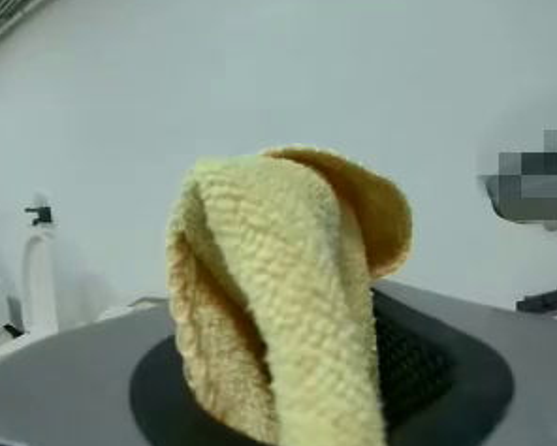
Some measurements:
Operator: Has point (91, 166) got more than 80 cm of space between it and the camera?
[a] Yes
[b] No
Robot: a
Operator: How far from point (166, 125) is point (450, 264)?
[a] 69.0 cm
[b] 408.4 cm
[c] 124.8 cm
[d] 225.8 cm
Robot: c
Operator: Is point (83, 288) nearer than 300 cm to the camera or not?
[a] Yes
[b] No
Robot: a
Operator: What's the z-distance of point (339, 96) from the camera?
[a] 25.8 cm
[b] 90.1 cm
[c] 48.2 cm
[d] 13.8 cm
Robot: b
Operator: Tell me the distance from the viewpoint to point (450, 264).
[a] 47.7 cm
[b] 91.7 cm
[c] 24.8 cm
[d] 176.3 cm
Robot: b
